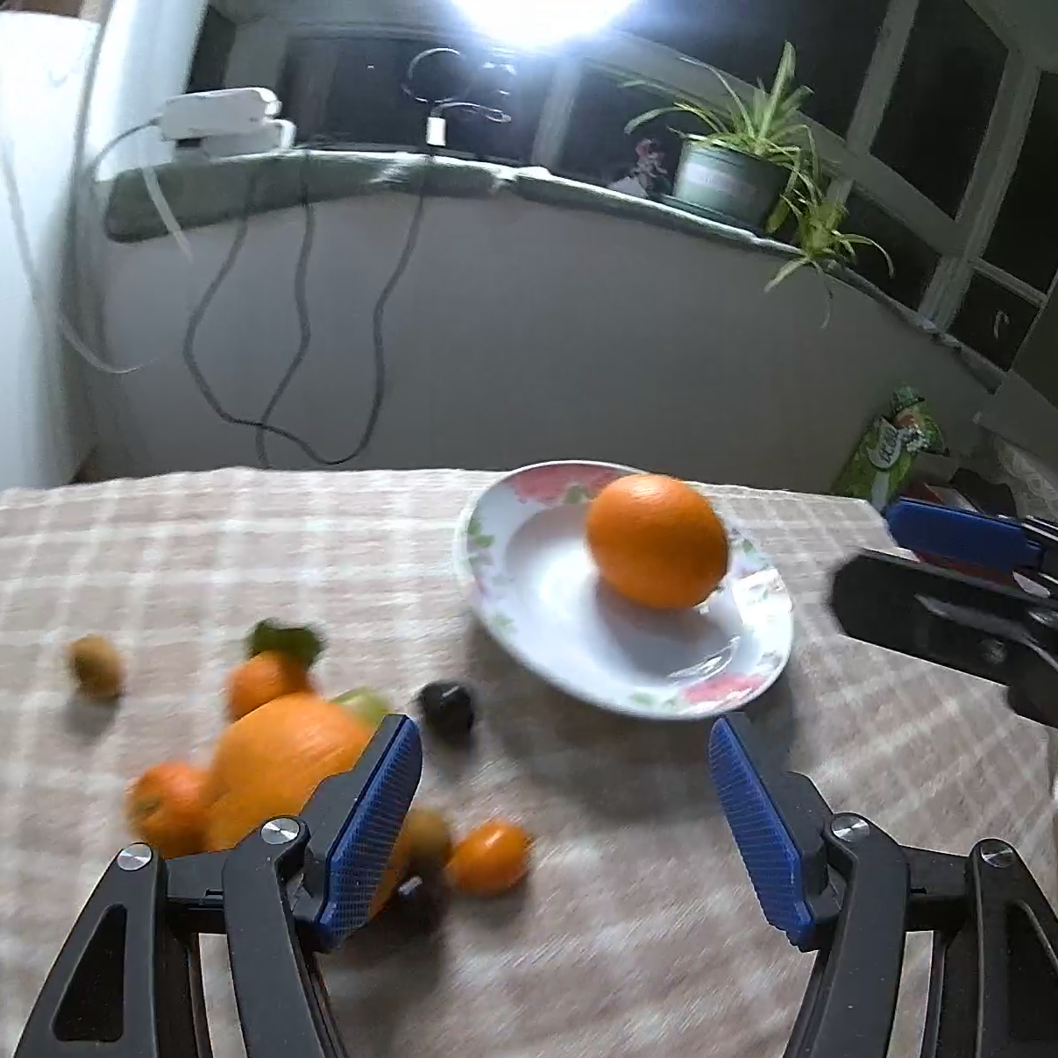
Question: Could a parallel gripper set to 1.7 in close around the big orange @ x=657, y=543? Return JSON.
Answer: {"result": false}

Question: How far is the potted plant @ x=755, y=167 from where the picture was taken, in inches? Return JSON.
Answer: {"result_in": 19.7}

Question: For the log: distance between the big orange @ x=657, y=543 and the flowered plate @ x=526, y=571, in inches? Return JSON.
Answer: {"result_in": 2.7}

